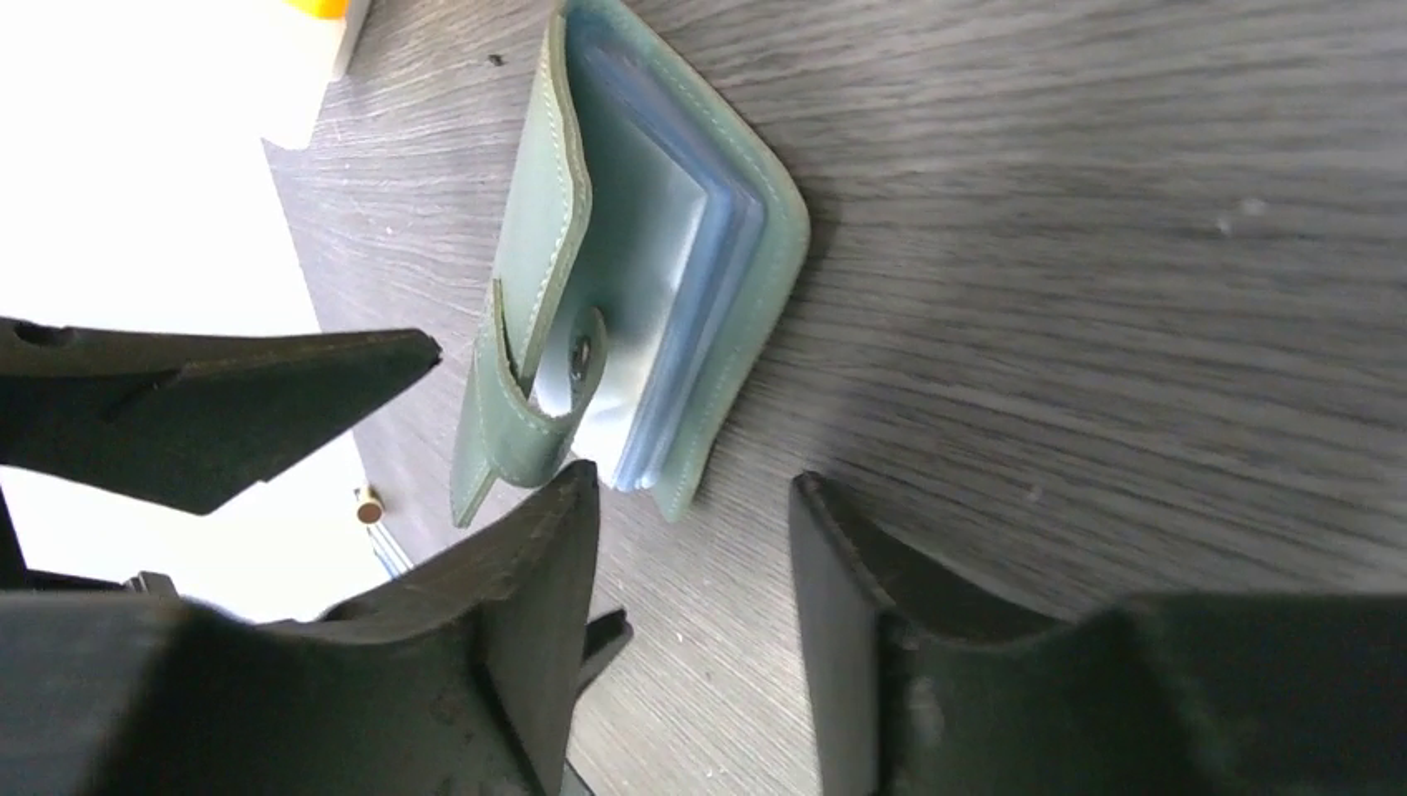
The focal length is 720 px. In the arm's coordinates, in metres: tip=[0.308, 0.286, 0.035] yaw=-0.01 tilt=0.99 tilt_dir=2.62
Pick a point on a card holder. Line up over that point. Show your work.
Card holder: pixel (657, 228)
Going straight down, the gripper lands at: (767, 451)
Offset right in the picture ~ -0.013 m
Offset up in the picture ~ 0.050 m
Picture right, in the arm's axes = (cos(yaw), sin(yaw)) = (cos(-0.01), sin(-0.01)) = (1.000, -0.010)
Picture up, in the arm's axes = (-sin(yaw), cos(yaw)) = (0.010, 1.000)
Move = offset right * picture right + offset up * picture up = -0.013 * (1.000, -0.010) + 0.050 * (0.010, 1.000) = (-0.012, 0.050) m
New position = tip + move = (0.308, 0.286) + (-0.012, 0.050) = (0.296, 0.336) m
Length of the move = sqrt((-0.012)**2 + 0.050**2) = 0.051 m
Already lined up (within 0.02 m)? 0.051 >= 0.02, so no
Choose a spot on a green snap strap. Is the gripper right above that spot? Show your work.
Green snap strap: pixel (515, 440)
Going straight down, the gripper lands at: (767, 451)
Offset right in the picture ~ -0.018 m
Offset up in the picture ~ 0.012 m
Picture right, in the arm's axes = (cos(yaw), sin(yaw)) = (cos(-0.01), sin(-0.01)) = (1.000, -0.010)
Picture up, in the arm's axes = (-sin(yaw), cos(yaw)) = (0.010, 1.000)
Move = offset right * picture right + offset up * picture up = -0.018 * (1.000, -0.010) + 0.012 * (0.010, 1.000) = (-0.018, 0.012) m
New position = tip + move = (0.308, 0.286) + (-0.018, 0.012) = (0.290, 0.298) m
Length of the move = sqrt((-0.018)**2 + 0.012**2) = 0.022 m
Lined up (within 0.02 m)? 0.022 >= 0.02, so no
